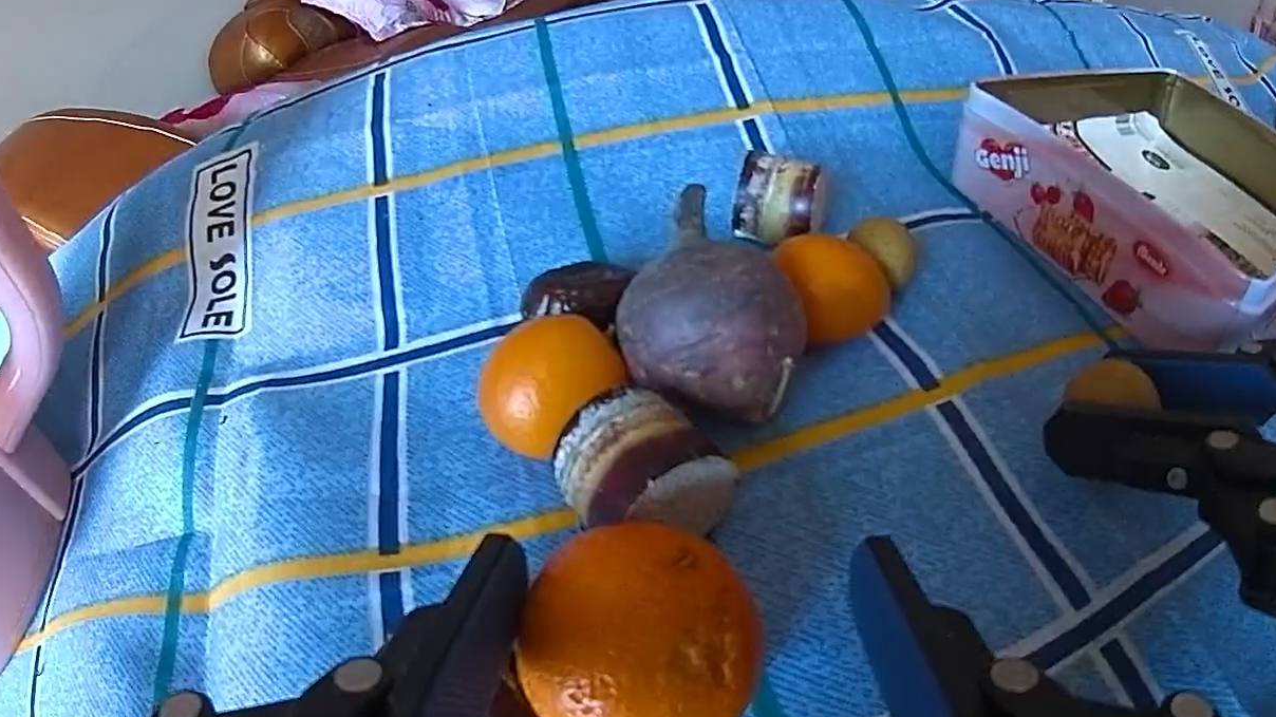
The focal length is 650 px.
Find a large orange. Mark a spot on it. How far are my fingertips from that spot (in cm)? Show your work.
Where the fingertips would meet: pixel (684, 553), depth: about 13.1 cm
Large orange: pixel (842, 284), depth: about 18.0 cm
Forward = object depth - fingertip depth = 18.0 - 13.1 = 4.9 cm
Right of the fingertips: about 4.5 cm
Down from the fingertips: about -6.3 cm
Distance = sqrt(forward^2 + right^2 + down^2) = sqrt(4.9^2 + 4.5^2 + (-6.3)^2) = 9.2 cm
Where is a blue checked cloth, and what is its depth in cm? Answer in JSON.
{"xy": [291, 484], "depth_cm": 16.1}
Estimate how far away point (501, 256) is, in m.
0.226
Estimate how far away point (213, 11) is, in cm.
153.0
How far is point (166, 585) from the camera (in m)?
0.139
